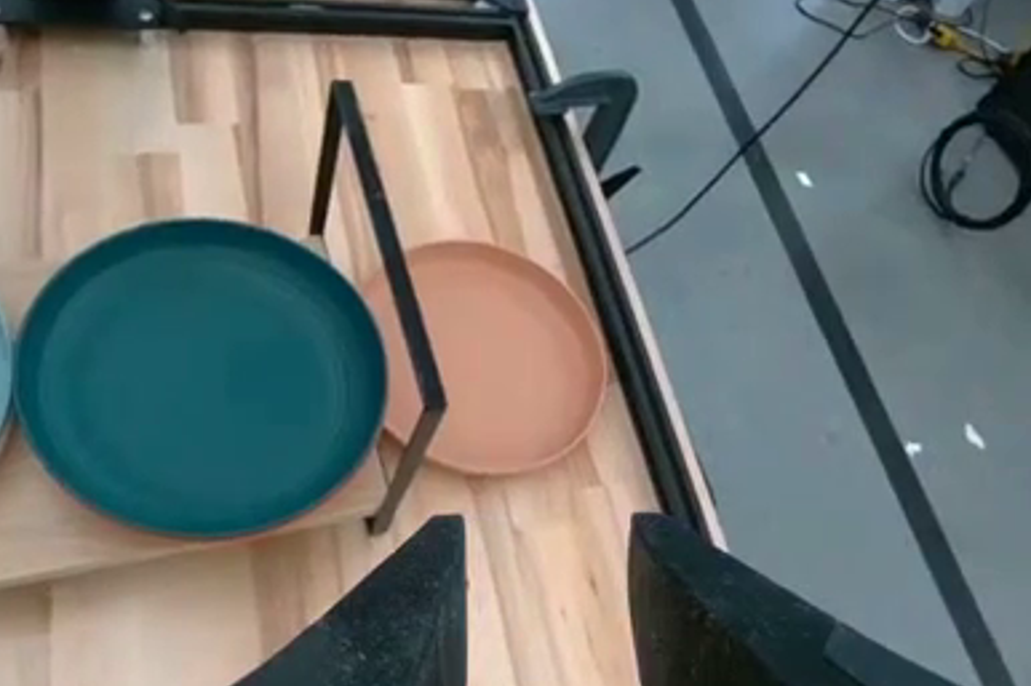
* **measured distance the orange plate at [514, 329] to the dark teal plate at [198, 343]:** 24.6 cm.
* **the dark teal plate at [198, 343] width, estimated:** 19.0 cm.
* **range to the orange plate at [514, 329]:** 64.8 cm.
